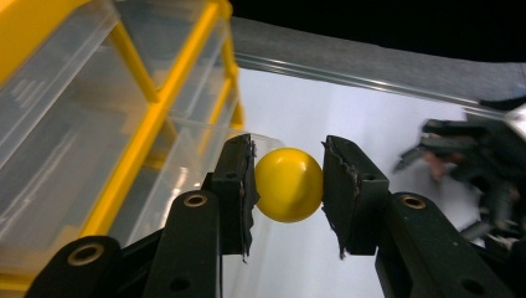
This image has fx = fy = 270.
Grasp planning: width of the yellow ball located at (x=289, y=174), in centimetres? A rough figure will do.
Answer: roughly 2cm
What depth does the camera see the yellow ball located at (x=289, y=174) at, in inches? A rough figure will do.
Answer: Depth: 3in.
